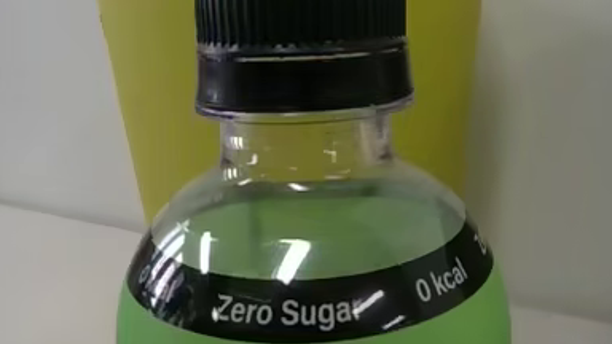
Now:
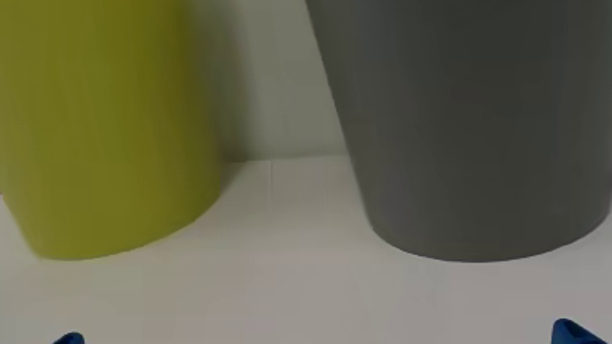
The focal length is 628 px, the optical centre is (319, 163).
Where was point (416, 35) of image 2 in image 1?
out of view
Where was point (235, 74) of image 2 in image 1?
[481, 181]
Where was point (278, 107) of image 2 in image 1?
[531, 237]
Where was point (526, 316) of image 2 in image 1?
out of view
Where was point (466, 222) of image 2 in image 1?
out of view
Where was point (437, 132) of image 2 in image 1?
out of view
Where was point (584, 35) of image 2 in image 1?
out of view
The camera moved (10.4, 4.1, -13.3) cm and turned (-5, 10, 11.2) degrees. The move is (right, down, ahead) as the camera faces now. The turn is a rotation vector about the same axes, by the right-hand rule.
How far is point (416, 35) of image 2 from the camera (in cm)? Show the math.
In image 1: out of view, so can't triangulate
Depth by eye ≈ 30.4 cm
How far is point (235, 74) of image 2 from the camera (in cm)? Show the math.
In image 1: (481, 181)
Lens distortion: small
Corrected for the turn = (481, 181) rotated by (5, -10, -11.2) degrees = (364, 106)
Shift in x = 364 − 235 = 129 px
Pixels from centre = 364 − 319 = 45 px
Depth = (focal length × move right − pixels from centre × move ahead) ÷ shift = (628 × 10.4 − 45 × (-13.3)) ÷ 129 = (6531.2 − (-598.5)) ÷ 129 = 7129.7 ÷ 129 = 55.3 cm
